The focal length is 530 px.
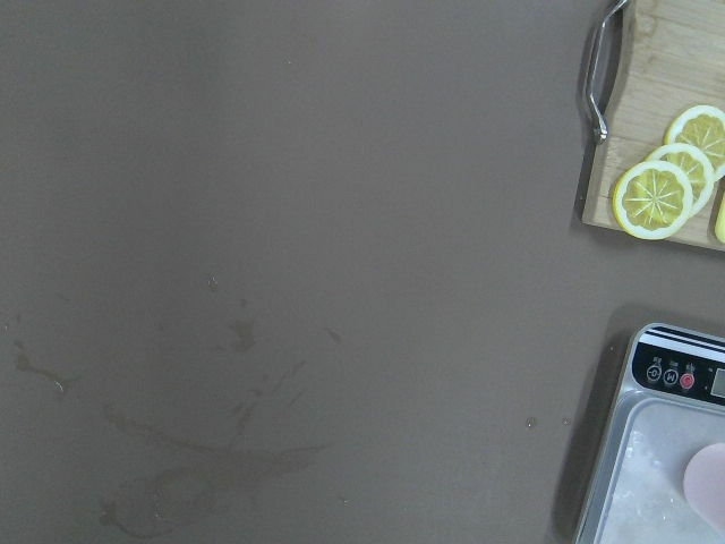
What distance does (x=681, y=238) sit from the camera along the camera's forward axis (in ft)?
1.302

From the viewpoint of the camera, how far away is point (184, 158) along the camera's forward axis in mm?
363

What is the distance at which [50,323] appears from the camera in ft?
1.189

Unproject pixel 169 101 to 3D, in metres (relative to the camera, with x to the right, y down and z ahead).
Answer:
(-0.132, -0.118, 0.358)

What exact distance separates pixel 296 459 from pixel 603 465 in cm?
23.0

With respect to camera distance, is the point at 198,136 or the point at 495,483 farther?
the point at 495,483

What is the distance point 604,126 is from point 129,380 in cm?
38.7

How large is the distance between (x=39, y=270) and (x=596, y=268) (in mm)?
404

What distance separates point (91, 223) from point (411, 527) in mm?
326

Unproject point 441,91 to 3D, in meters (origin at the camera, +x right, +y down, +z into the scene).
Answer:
(0.056, -0.133, 0.381)

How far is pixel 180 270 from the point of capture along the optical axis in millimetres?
370

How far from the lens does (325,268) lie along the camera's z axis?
383 millimetres

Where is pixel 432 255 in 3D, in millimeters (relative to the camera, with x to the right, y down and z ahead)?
(51, -15, 391)

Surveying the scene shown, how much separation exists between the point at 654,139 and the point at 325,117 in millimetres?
240

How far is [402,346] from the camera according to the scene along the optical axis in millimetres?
395

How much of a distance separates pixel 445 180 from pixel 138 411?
0.277 metres

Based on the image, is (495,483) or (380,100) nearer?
(380,100)

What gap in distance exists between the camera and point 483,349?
0.403 metres

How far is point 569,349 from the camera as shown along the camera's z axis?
1.351 ft

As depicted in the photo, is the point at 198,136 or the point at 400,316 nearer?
the point at 198,136

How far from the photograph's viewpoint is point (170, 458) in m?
0.382
